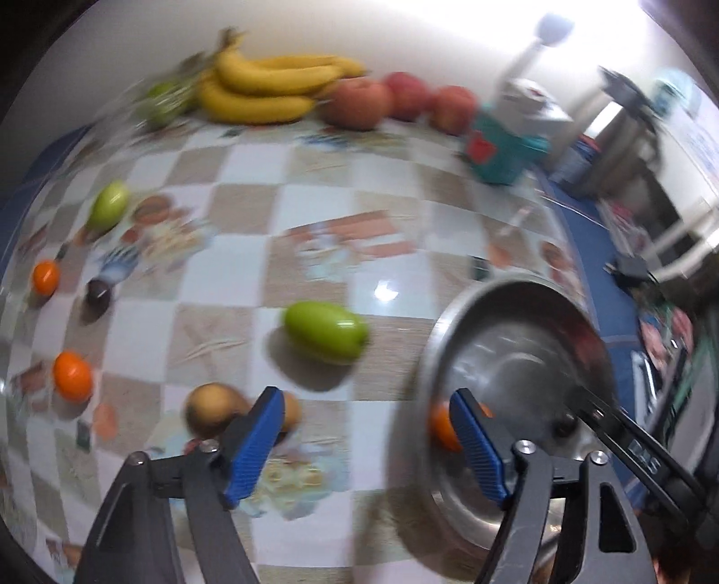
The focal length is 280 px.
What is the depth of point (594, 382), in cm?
20.8
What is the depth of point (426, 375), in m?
0.160
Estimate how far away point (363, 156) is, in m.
0.263
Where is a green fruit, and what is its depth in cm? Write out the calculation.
Location: (326, 331)
Endpoints: (286, 311), (363, 349)
Size in pixels = sqrt((363 - 286)^2 + (349 - 311)^2) = 86 px
Physical size ≈ 5.2 cm
Depth = focal length * physical size / size in pixels = 280 * 5.2 / 86 = 16.9 cm
